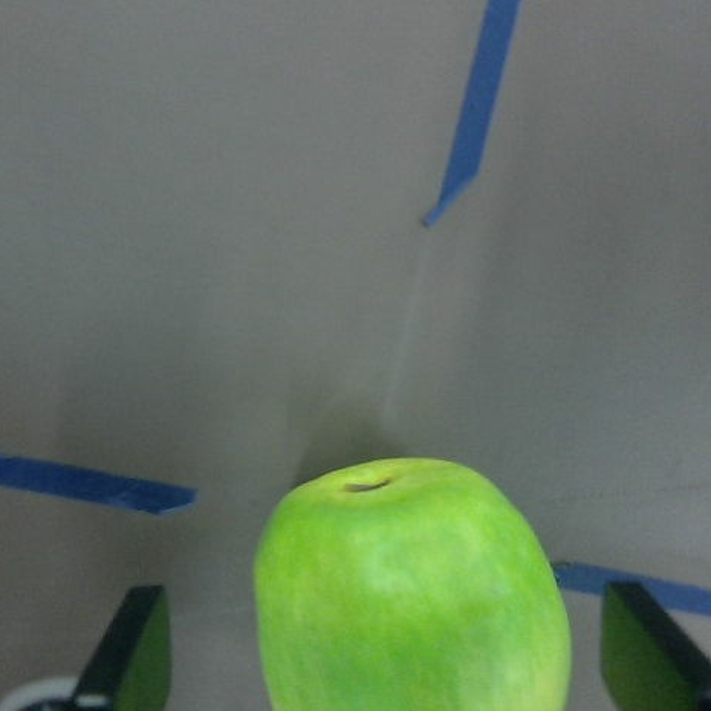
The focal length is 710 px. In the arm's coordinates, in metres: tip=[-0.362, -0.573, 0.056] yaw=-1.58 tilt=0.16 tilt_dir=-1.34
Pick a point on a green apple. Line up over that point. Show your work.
Green apple: at (413, 589)
Spot straight below the gripper: (380, 601)
Offset right in the image ≈ 0.007 m
Offset up in the image ≈ 0.003 m
Image right, in the arm's axes = (cos(yaw), sin(yaw)) = (cos(-1.58), sin(-1.58)) = (-0.009, -1.000)
Image up, in the arm's axes = (-sin(yaw), cos(yaw)) = (1.000, -0.009)
Move = offset right × image right + offset up × image up = 0.007 × (-0.009, -1.000) + 0.003 × (1.000, -0.009) = (0.003, -0.007) m
Target = tip + move = (-0.362, -0.573) + (0.003, -0.007) = (-0.359, -0.580) m
Distance to move = √(0.003² + (-0.007)²) = 0.008 m
Already lined up (within 0.02 m)? 0.008 < 0.02, so yes
